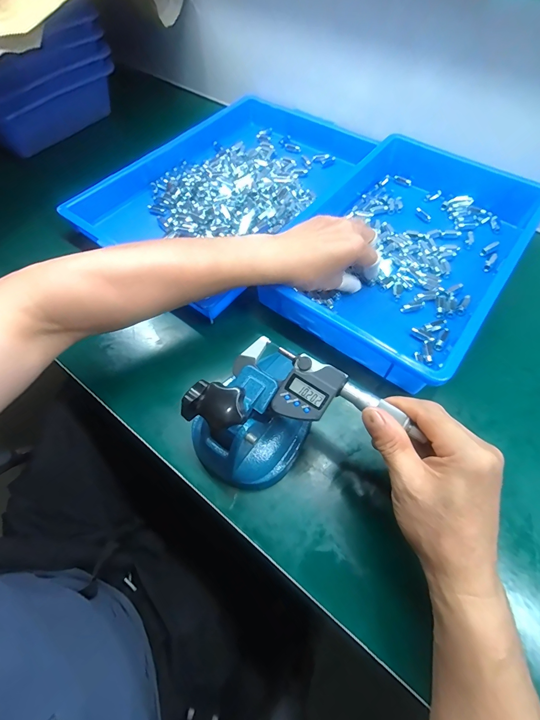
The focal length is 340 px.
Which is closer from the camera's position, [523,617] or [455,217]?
[523,617]

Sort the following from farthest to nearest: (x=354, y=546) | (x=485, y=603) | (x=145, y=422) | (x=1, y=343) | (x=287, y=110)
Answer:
(x=287, y=110) > (x=145, y=422) > (x=354, y=546) > (x=1, y=343) > (x=485, y=603)

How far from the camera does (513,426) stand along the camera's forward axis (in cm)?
35.3

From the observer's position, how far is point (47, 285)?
0.28 metres

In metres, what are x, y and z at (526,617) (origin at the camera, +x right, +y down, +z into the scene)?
(0.209, 0.210, 0.277)

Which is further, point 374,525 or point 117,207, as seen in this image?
point 117,207

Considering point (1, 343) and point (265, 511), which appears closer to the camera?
point (1, 343)

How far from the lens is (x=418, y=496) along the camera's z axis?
0.23 metres

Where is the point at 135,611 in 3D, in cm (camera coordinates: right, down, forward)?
(-16.8, 31.6, 42.7)

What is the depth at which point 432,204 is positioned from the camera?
523 mm

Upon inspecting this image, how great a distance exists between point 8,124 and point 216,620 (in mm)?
803

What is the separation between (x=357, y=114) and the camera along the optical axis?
568 millimetres

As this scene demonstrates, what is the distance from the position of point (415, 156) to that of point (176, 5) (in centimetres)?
48.9

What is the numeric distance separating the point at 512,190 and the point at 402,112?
0.667ft

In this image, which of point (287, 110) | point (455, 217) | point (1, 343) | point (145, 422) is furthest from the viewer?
point (287, 110)

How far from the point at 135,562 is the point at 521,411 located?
489mm

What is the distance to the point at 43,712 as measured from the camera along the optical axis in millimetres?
220

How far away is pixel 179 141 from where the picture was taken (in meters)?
0.56

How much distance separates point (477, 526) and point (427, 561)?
41 mm

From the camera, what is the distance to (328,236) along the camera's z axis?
1.163 feet

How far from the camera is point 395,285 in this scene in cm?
43.9

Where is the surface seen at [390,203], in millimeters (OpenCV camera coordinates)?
(184, -239, 519)

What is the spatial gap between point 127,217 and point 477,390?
0.55 m
